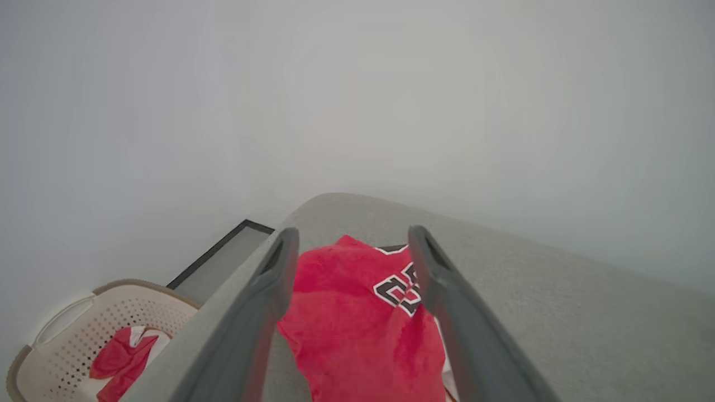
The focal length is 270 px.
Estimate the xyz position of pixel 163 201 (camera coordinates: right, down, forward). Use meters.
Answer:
(-0.432, 0.015, 0.609)

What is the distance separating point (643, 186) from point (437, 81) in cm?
39.3

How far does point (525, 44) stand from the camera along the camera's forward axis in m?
0.410

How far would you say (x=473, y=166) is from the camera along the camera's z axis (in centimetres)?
53.2

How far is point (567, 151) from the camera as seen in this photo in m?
0.461

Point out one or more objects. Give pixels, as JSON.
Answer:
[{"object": "beige basket", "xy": [129, 286]}]

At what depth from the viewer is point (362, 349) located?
7.88 inches

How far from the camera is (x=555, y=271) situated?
0.363 metres

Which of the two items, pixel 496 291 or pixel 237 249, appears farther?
pixel 237 249

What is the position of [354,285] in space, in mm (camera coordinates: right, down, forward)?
(-1, 81, 246)

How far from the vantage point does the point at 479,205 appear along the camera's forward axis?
567mm

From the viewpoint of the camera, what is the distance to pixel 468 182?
0.551 meters

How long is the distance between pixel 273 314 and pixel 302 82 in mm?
568

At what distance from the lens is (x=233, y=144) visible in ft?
2.351

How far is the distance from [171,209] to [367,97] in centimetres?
51.5

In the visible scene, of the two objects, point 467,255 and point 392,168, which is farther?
point 392,168

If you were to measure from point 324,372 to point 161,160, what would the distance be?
57.7 cm

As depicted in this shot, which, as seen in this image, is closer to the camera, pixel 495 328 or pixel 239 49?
pixel 495 328
